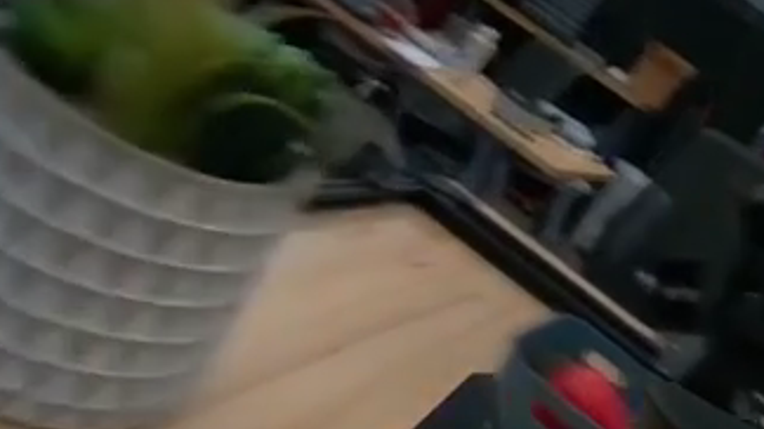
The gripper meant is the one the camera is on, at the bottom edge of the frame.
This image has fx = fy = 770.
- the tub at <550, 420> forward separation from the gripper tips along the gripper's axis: 0.31 m.
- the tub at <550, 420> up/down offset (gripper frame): Down: 0.18 m.
